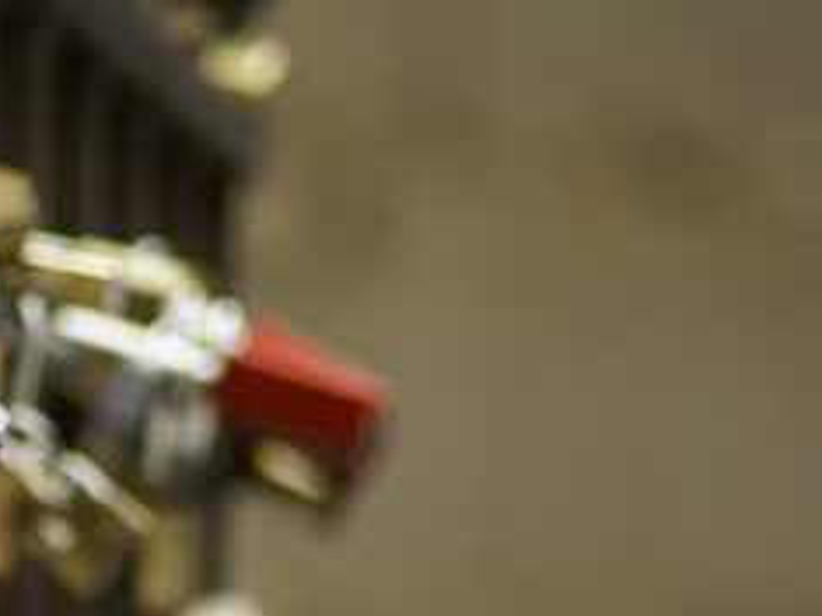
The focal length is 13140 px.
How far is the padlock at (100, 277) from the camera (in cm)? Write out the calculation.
Edge pixels: (17, 266), (205, 282)
Actual span ≈ 4.9 cm
Span in pixels = √((205 - 17)² + (282 - 266)²) = 189 px
Distance from the camera = focal length · actual span / span in pixels = 13140 · 4.9 / 189 = 340.7 cm
